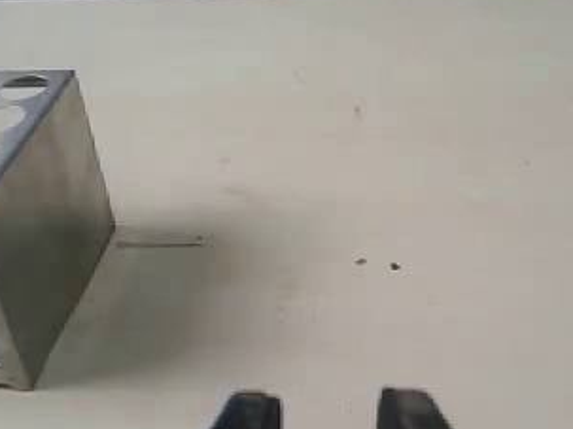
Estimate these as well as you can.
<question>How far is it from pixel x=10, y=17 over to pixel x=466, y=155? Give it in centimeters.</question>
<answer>Approximately 38.2 centimeters.</answer>
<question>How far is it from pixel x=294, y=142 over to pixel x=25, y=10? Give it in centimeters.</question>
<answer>Approximately 30.0 centimeters.</answer>
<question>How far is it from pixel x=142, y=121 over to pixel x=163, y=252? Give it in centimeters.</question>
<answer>Approximately 13.0 centimeters.</answer>
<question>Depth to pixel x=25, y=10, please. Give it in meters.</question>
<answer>Maybe 0.705 meters.</answer>
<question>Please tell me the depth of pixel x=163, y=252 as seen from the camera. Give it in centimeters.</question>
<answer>44.4 centimeters.</answer>
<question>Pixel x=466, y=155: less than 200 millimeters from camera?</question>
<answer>No</answer>
